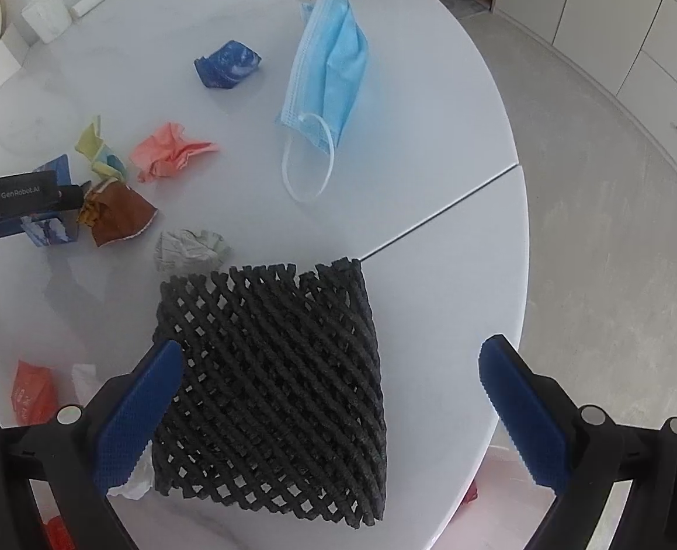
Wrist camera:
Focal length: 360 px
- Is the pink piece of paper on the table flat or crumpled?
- The pink piece of paper is crumpled.
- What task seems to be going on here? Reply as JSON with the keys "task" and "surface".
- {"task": "clearing up scattered litter", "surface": "table"}
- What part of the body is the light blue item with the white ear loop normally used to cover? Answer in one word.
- Face
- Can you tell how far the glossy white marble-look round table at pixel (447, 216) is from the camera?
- 20.8 cm
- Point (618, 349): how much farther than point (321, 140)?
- 62.6 cm
